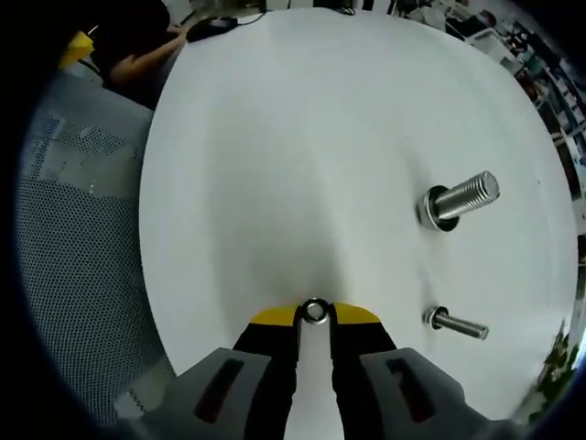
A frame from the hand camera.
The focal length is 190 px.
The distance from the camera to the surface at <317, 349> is 5 inches.
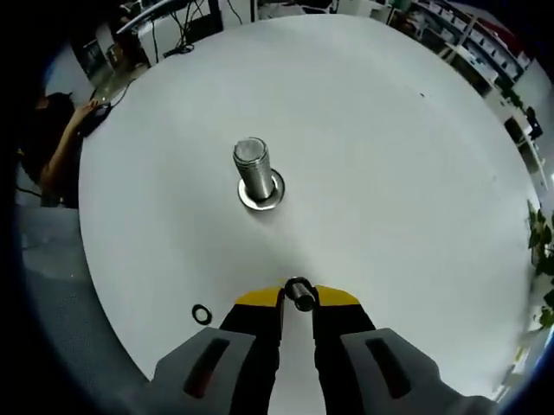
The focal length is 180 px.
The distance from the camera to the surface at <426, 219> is 6 inches.
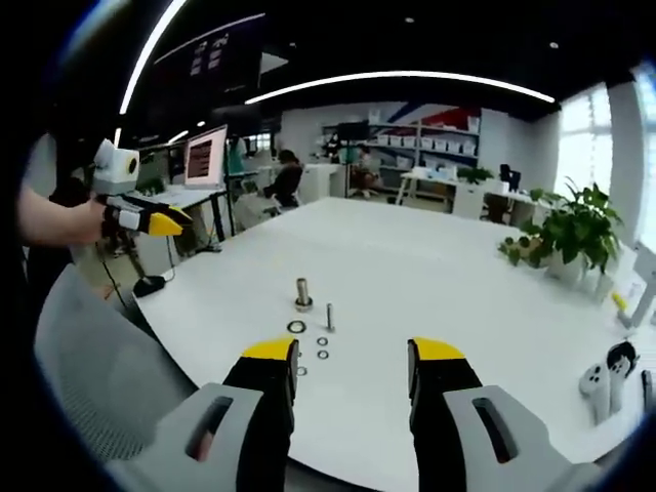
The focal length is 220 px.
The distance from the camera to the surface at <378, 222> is 36 inches.
